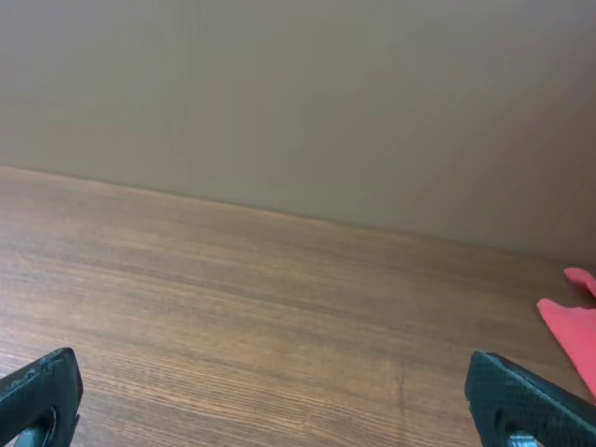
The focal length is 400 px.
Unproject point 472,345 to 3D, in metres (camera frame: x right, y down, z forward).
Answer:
(0.176, 0.124, 0.412)

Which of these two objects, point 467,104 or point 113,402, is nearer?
point 113,402

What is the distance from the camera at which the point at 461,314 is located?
0.46 metres

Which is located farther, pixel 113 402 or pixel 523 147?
pixel 523 147

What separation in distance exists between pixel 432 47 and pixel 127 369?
500mm

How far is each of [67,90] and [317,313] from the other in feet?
1.65

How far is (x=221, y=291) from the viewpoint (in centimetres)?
43.3

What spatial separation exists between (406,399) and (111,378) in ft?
0.79

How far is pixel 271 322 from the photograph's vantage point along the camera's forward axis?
398 millimetres

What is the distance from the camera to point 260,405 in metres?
0.31

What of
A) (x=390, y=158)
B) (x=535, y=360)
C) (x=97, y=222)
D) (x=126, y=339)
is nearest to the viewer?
(x=126, y=339)

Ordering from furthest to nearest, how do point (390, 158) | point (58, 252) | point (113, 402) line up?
point (390, 158) → point (58, 252) → point (113, 402)

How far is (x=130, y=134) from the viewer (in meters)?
0.61

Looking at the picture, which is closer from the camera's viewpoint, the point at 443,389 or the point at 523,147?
the point at 443,389

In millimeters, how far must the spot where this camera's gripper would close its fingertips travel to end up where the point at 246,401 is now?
242

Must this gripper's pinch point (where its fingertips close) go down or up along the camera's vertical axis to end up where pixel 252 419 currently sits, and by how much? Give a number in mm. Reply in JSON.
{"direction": "down", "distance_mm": 111}

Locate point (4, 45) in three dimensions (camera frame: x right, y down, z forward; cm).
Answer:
(-43.4, -26.4, 57.2)

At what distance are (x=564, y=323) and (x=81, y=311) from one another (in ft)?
1.69

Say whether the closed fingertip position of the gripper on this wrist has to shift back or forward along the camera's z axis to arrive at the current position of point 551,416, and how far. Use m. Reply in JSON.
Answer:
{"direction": "back", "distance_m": 0.025}

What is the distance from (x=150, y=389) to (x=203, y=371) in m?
0.04

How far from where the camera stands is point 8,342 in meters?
0.33

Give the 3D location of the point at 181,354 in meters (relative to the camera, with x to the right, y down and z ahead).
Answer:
(-0.101, 0.113, 0.344)

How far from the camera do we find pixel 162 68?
563mm

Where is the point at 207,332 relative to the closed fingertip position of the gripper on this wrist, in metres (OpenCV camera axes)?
(-0.080, 0.067, 0.278)

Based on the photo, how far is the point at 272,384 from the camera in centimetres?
33.0

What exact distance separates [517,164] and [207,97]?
44.6cm

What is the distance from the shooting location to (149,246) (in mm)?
494
